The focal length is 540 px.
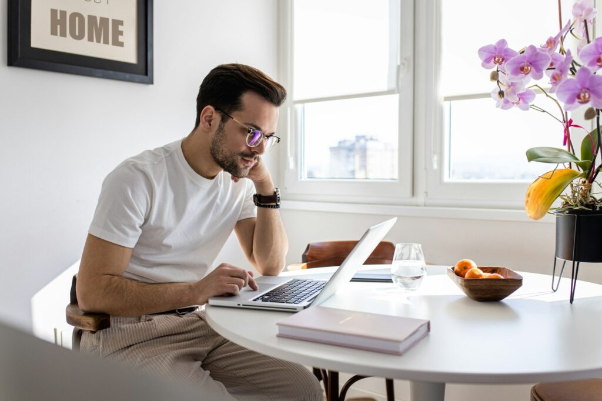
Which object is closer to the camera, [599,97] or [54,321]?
[599,97]

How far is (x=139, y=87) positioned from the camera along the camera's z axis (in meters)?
2.56

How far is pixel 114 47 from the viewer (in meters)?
2.44

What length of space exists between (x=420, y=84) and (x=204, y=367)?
1.78 metres

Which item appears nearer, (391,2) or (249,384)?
(249,384)

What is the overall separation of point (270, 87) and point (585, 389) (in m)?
1.29

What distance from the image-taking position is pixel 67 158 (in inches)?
90.5

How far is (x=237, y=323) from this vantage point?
1.16m

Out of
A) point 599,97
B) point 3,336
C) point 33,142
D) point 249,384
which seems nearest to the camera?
point 3,336

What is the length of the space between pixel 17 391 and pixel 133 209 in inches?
50.1

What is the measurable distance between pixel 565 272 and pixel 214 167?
1.44 meters

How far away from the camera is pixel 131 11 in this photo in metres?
2.49

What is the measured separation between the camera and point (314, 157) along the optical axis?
3197 millimetres

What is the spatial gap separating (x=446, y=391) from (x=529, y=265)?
68 cm

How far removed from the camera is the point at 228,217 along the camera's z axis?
6.04ft

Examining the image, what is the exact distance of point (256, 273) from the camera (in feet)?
10.1

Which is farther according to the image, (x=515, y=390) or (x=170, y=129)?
(x=170, y=129)

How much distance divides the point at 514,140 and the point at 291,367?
1.53m

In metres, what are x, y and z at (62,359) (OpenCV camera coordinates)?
(-0.12, 0.08, 0.27)

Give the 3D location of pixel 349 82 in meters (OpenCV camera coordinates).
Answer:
(0.27, -0.66, 3.00)

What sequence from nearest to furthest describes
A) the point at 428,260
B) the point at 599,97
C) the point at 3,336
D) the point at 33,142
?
1. the point at 3,336
2. the point at 599,97
3. the point at 33,142
4. the point at 428,260

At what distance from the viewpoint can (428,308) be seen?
1.29 metres

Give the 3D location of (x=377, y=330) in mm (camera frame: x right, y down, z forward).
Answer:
(141, 238, 987)
